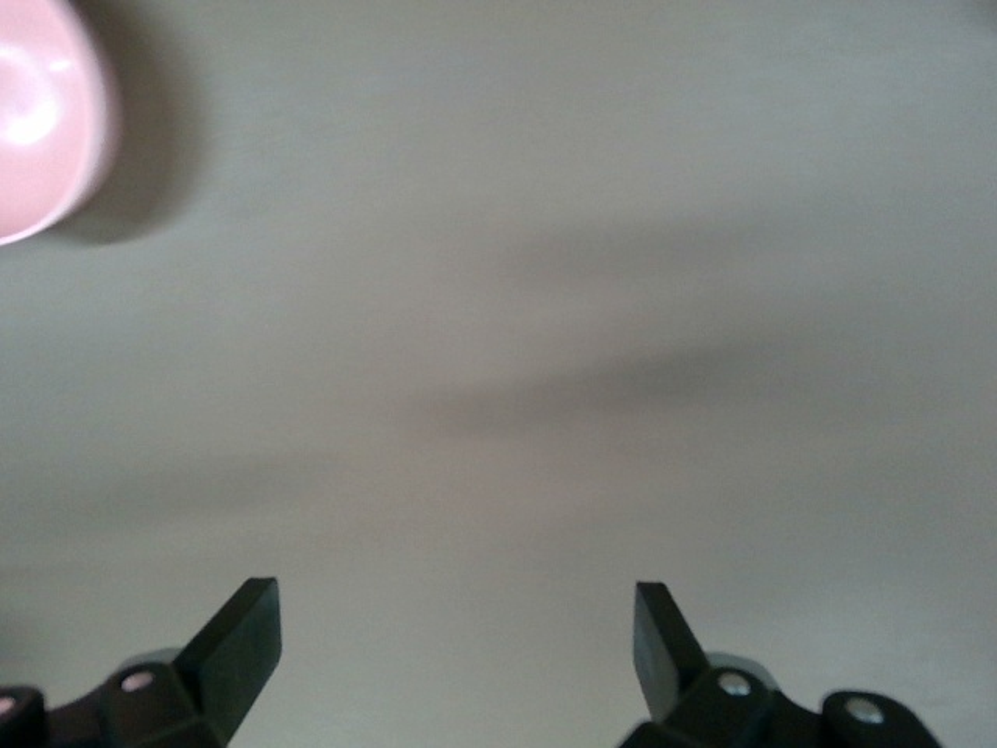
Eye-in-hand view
From the tips of the fingers, how far forward along the approach axis is the pink bowl at 59,109, in mm?
Answer:
168
Which direction, left or right, aligns the end effector with the pink bowl at 59,109?
Answer:
left
Per the end effector's camera, does it need to go up or down to point at the pink bowl at 59,109?
Answer:
up
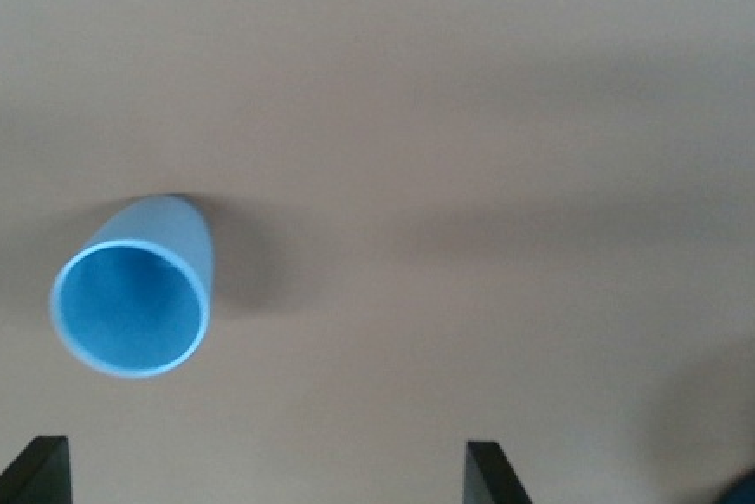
From the tips of the fingers, how far forward along the approach axis is the sky blue cup at 130,295, in mm?
Answer:
250
Which direction, left or right, aligns the end effector with the sky blue cup at 130,295?
Answer:
left
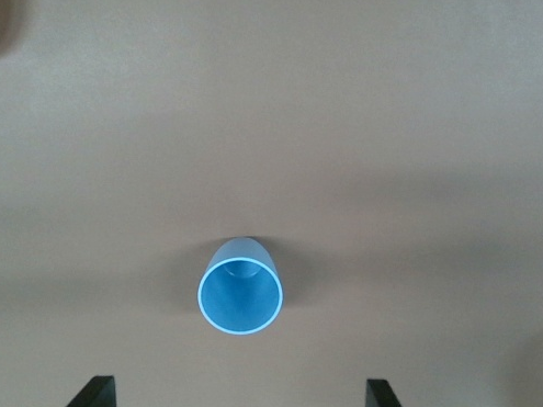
From the tips of the fingers, how far forward along the approach axis is the sky blue cup at 239,295, in mm?
Answer:
305
Which direction, left or right, aligns the end effector with the sky blue cup at 239,295?
Answer:
left
